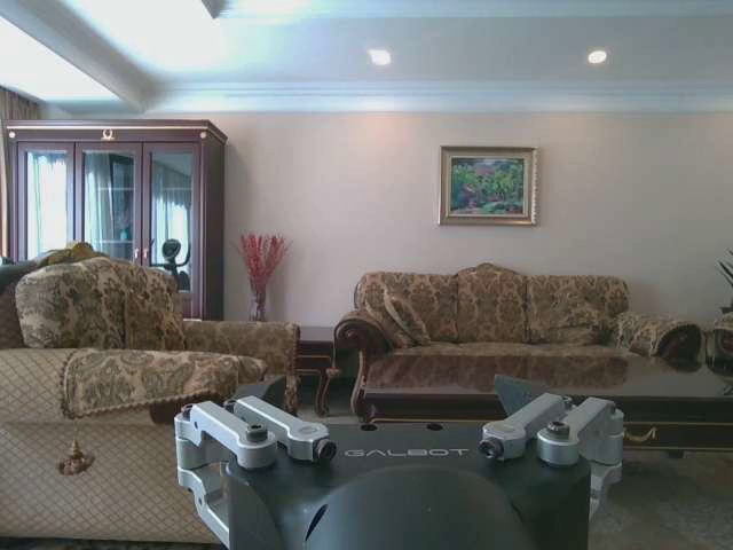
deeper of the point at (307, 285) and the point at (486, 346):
The point at (307, 285)
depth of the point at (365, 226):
3.52 m
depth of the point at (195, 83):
3.47 m
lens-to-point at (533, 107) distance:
3.48 m
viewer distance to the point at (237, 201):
3.54 m
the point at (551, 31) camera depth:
2.73 m
